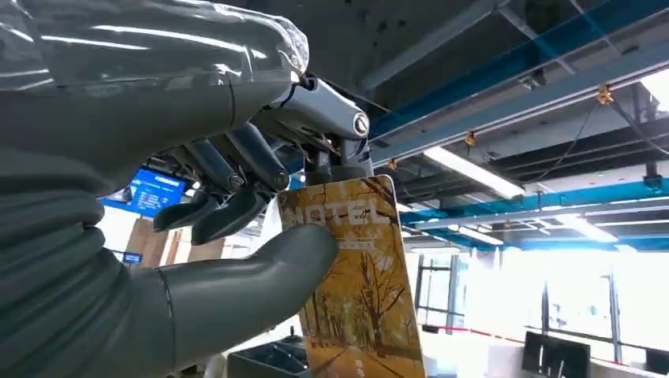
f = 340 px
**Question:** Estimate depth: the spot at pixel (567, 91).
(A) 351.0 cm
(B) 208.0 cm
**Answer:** (B)

